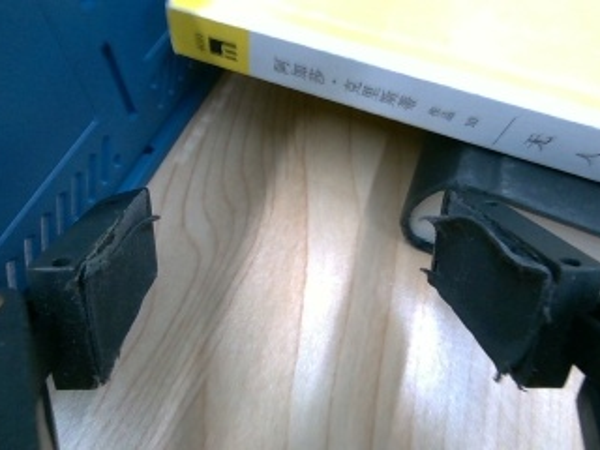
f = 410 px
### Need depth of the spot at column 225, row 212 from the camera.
The distance from the camera to the spot at column 225, row 212 is 12.9 cm.

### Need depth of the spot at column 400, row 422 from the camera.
The distance from the camera to the spot at column 400, row 422 is 10.8 cm.

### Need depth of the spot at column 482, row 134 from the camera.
The distance from the camera to the spot at column 482, row 134 is 10.3 cm.

